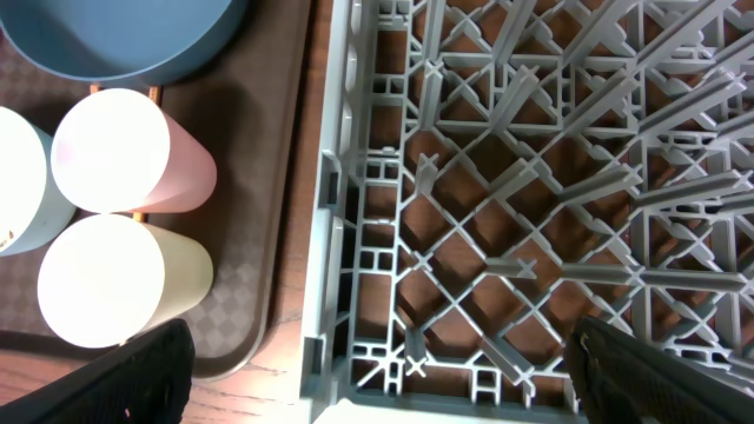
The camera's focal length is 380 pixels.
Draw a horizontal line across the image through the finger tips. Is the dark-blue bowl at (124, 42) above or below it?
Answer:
above
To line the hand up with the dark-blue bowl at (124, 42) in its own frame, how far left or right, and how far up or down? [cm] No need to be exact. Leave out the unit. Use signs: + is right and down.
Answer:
[-22, -7]
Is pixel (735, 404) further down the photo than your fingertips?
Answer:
yes
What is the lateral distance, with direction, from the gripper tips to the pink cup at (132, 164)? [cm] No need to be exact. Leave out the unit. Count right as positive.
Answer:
-14
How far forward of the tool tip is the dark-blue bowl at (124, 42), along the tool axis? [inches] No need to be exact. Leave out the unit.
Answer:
11
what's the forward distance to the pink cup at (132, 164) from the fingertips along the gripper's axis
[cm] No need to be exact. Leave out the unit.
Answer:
14
